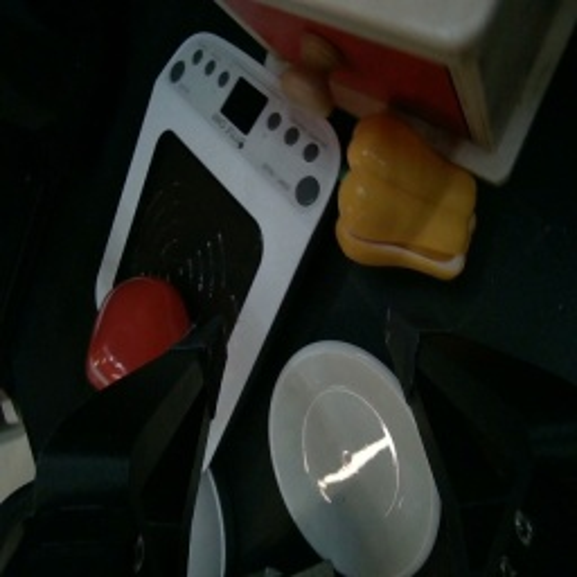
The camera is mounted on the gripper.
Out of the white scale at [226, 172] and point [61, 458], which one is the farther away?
The white scale at [226, 172]

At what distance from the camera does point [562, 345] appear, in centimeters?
Around 14.5 cm

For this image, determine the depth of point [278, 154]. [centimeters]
Around 19.7 cm

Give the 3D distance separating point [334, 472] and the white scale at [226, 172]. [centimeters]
Around 14.4 cm

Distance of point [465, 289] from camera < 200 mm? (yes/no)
Yes

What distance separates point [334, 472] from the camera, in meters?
Around 0.192 m

